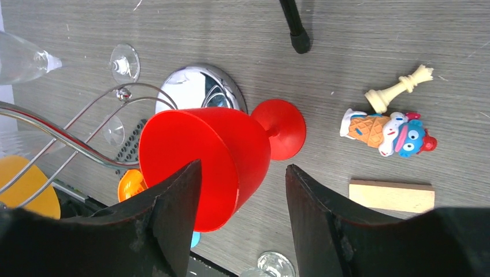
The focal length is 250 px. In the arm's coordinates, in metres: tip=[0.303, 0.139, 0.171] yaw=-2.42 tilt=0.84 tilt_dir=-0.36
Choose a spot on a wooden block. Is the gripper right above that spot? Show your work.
Wooden block: pixel (395, 196)
Spot straight below the gripper: (242, 166)
Gap right in the picture ≈ 0.093 m
Gap up in the picture ≈ -0.055 m
Picture right, in the arm's axes = (cos(yaw), sin(yaw)) = (cos(-2.42), sin(-2.42)) = (-0.751, -0.661)
Picture up, in the arm's axes = (-sin(yaw), cos(yaw)) = (0.661, -0.751)
Move = gap right × picture right + gap up × picture up = 0.093 × (-0.751, -0.661) + (-0.055) × (0.661, -0.751) = (-0.106, -0.020) m
Target = tip + move = (0.303, 0.139) + (-0.106, -0.020) = (0.197, 0.119) m
Length of the move = √((-0.106)² + (-0.020)²) = 0.108 m
Lined up (within 0.02 m)? 0.108 ≥ 0.02, so no
